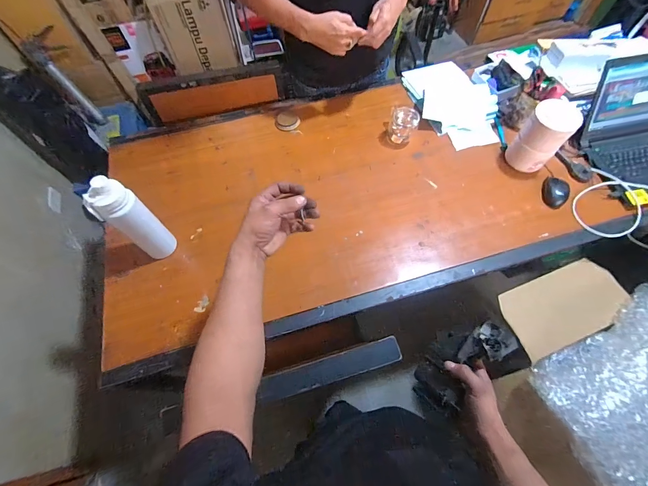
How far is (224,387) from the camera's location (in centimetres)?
37.0

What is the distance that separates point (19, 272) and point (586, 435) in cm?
207.6

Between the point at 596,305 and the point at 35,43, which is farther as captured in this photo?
the point at 35,43

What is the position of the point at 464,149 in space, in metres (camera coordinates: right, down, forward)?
(0.458, -0.306, 0.988)

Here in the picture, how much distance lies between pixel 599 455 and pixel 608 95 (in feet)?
3.180

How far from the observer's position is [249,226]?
45.2 cm

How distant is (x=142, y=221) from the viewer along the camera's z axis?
0.693 metres

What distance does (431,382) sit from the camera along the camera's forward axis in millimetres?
506

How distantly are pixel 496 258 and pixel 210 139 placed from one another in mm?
964

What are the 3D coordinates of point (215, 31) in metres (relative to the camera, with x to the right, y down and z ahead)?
(-0.638, -1.248, 1.782)

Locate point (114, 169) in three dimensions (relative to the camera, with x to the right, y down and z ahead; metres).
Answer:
(-0.643, -0.225, 0.927)

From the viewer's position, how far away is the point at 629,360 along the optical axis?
715 millimetres

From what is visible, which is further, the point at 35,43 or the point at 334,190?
the point at 35,43

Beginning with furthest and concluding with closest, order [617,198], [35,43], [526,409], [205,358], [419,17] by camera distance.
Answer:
1. [419,17]
2. [35,43]
3. [617,198]
4. [526,409]
5. [205,358]

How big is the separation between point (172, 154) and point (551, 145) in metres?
1.133

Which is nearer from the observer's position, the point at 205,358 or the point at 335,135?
the point at 205,358

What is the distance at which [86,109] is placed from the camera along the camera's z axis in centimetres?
189.3

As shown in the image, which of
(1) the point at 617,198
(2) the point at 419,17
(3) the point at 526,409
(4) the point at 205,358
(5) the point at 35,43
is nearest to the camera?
(4) the point at 205,358

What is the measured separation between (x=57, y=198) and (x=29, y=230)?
0.724ft

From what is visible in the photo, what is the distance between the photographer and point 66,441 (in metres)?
1.168

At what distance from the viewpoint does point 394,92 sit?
1113 millimetres

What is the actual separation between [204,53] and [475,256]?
74.31 inches

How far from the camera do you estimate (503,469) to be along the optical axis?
0.418 metres
